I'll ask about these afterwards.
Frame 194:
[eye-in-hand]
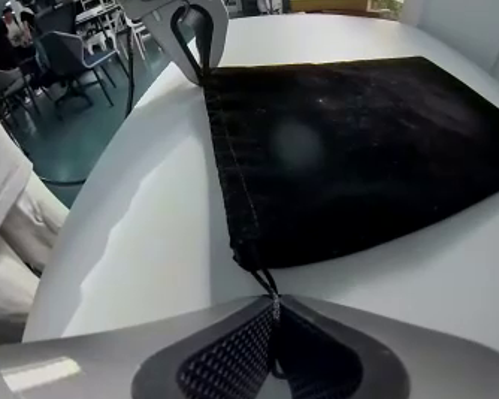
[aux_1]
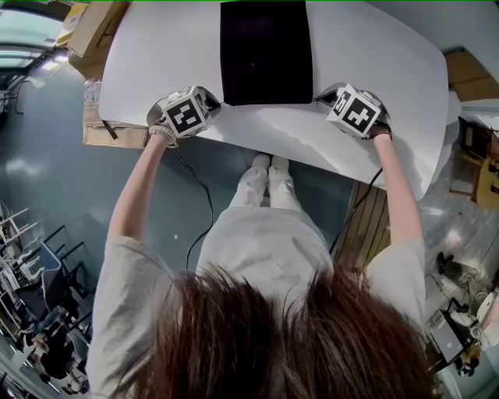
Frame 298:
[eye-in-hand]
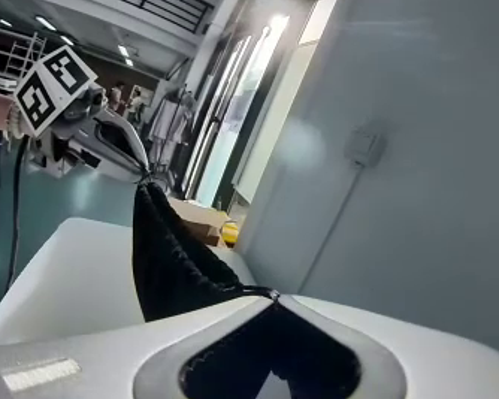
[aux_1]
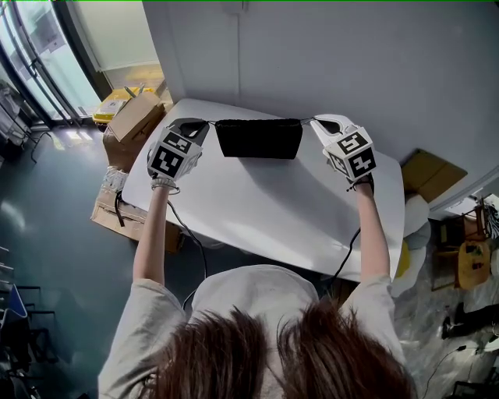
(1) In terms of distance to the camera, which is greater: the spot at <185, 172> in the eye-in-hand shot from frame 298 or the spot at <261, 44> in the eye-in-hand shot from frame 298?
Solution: spot at <185, 172> in the eye-in-hand shot from frame 298
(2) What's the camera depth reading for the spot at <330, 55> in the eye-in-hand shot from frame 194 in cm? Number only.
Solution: 29.4
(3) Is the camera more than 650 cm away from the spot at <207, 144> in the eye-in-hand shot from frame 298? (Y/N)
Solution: N.
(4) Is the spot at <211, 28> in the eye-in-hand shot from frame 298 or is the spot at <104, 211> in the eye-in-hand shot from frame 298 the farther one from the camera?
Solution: spot at <211, 28> in the eye-in-hand shot from frame 298
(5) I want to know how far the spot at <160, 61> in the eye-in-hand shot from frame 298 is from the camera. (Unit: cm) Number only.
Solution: 523.5
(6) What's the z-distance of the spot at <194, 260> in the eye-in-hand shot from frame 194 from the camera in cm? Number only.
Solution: 13.4
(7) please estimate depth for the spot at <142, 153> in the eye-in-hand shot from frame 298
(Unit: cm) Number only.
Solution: 30.3
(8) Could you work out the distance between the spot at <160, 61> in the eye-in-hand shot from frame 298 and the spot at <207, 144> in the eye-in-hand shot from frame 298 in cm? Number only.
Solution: 440.4
